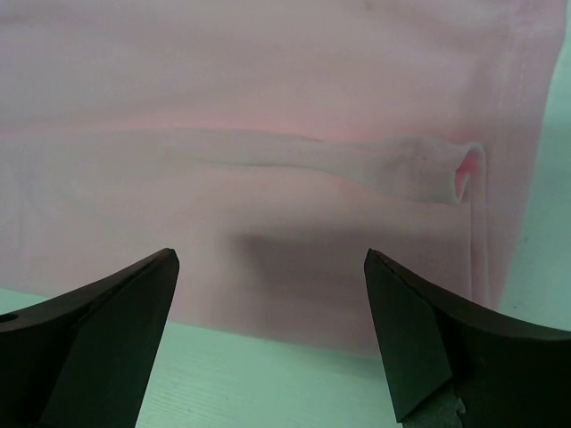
Tell me how far into the scene the spot at x=153, y=218 sits, measured from the camera. Answer: 0.211m.
What's the length of the vector from the spot at x=113, y=40 to the spot at x=153, y=218? Answer: 0.100m.
I want the one farther from the camera, the spot at x=501, y=194 or the spot at x=234, y=175. Answer: The spot at x=234, y=175.
Given 0.3m, is the spot at x=113, y=40 nearer the camera than that? Answer yes or no. Answer: Yes.
what depth is the spot at x=214, y=242 at Answer: 0.202m.
